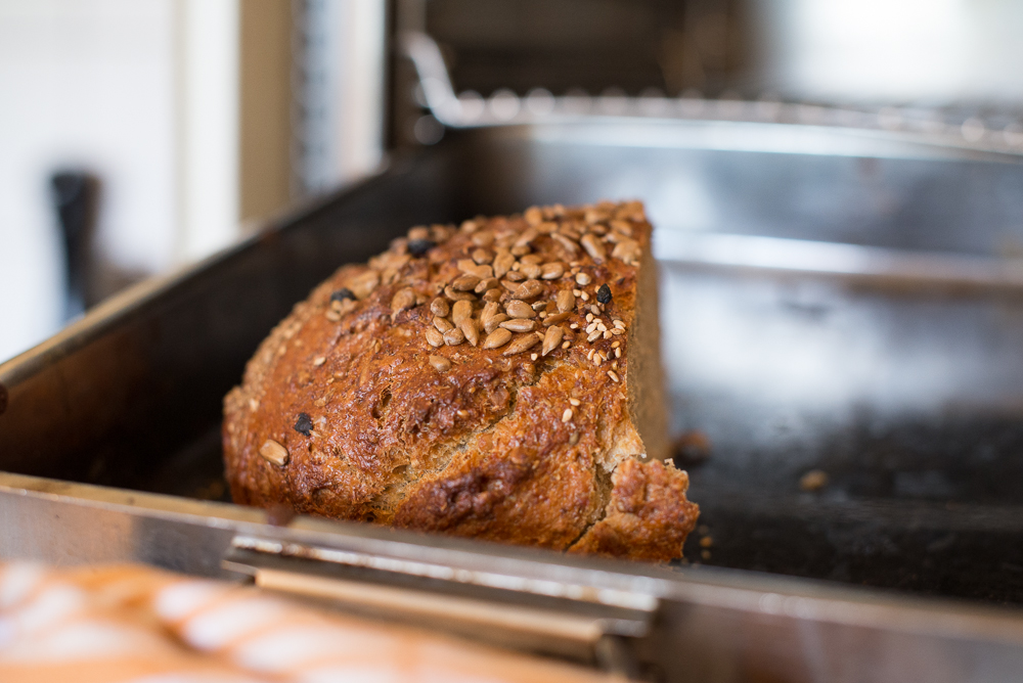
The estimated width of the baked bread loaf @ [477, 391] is 13.5 cm.
